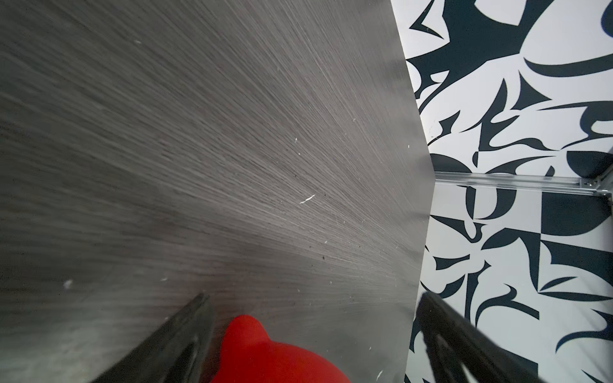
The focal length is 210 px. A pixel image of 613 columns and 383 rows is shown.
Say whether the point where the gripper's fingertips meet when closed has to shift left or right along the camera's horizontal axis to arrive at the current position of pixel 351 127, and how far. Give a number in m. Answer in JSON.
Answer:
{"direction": "right", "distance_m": 0.052}

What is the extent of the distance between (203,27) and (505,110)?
2.172ft

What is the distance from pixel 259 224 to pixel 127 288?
83 mm

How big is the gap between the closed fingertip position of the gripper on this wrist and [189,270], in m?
0.081

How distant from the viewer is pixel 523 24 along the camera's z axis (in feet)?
1.168

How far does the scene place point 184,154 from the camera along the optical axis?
4.83 inches

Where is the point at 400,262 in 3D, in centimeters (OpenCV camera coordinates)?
(22.3, 17.7, 52.6)

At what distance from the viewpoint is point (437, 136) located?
2.153 feet

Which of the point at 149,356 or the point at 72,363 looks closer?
the point at 149,356

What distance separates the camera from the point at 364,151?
0.312 meters

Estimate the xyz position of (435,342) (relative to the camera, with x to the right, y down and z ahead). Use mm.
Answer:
(46, 54, 79)

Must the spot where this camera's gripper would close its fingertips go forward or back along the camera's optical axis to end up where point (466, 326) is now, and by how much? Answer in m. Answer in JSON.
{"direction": "back", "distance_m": 0.026}

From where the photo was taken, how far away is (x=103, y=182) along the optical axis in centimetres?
9.7

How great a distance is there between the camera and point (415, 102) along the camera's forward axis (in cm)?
52.1

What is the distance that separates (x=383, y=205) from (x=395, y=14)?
1.057 ft

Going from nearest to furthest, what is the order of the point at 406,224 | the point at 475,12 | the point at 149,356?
1. the point at 149,356
2. the point at 475,12
3. the point at 406,224

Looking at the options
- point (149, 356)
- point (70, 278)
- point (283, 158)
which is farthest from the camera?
point (283, 158)

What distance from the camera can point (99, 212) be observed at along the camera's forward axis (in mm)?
96

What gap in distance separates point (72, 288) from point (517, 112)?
754 millimetres

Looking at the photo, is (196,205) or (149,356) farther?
(196,205)

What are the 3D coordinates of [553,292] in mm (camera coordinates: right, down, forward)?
(685, 283, 601)

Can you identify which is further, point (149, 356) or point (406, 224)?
point (406, 224)

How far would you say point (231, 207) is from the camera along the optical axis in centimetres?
14.9

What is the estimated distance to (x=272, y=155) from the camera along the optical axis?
0.174 meters

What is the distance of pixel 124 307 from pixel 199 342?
0.045 m

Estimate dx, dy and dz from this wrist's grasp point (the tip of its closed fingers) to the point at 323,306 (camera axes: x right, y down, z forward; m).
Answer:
(0.016, 0.084, 0.159)

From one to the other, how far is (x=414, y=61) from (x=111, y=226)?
21.67 inches
